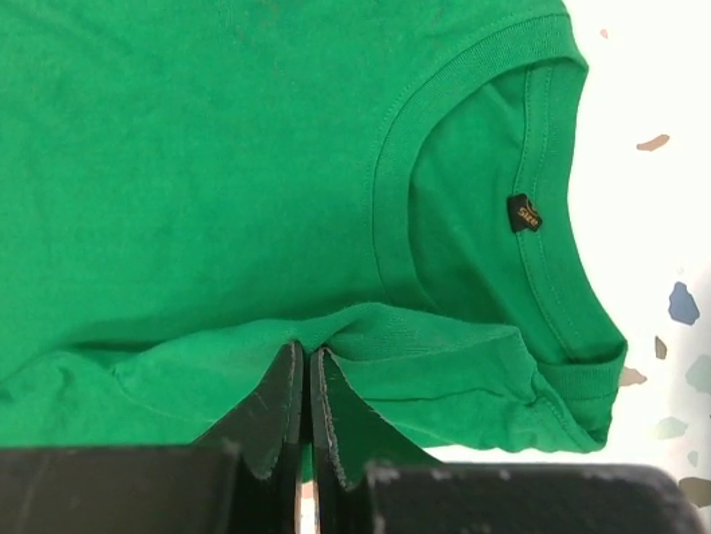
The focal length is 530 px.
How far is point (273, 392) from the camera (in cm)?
10.6
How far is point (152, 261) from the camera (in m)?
0.28
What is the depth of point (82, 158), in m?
0.28
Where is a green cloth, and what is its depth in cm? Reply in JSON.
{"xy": [149, 174], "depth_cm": 27.6}
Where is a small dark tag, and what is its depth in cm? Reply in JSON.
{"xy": [523, 214], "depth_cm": 24.8}
